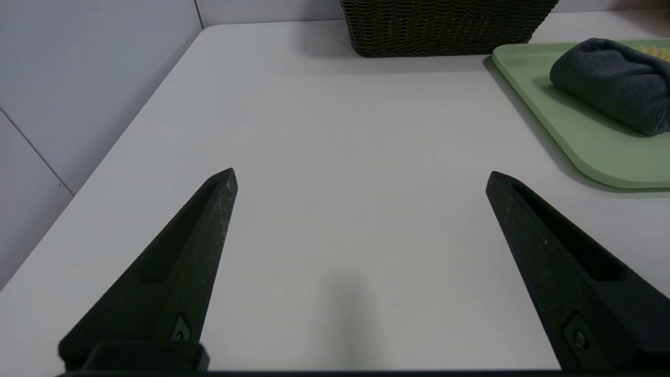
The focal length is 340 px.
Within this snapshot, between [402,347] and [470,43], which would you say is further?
[470,43]

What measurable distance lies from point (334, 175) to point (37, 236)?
0.24 metres

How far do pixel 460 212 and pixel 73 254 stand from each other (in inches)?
11.33

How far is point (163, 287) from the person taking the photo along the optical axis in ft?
0.24

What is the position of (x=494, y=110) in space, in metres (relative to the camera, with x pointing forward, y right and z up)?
(0.356, 0.170, 0.085)

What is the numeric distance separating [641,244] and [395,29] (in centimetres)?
34.1

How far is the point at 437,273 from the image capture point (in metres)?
0.22

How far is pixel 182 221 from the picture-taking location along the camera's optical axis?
0.301 feet

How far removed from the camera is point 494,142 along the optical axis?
1.040ft

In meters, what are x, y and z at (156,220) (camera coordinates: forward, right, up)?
(0.264, -0.140, -0.024)

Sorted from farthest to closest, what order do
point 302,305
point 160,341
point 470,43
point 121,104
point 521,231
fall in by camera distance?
point 470,43
point 121,104
point 302,305
point 521,231
point 160,341

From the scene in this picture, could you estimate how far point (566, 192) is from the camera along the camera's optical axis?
0.27 metres

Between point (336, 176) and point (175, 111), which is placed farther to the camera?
point (175, 111)

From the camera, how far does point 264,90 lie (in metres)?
0.41

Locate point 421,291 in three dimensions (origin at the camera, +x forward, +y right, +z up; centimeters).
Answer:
(21.1, 5.5, -6.3)

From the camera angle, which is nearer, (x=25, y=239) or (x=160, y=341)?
(x=160, y=341)

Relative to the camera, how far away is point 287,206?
0.27 metres

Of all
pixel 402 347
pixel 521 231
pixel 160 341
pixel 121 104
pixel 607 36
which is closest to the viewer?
pixel 160 341

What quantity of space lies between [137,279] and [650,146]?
1.315ft

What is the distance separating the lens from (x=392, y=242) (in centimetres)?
23.9

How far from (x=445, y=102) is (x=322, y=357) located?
29.4cm

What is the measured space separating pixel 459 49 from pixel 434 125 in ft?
0.58

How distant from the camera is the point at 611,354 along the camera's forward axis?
67mm
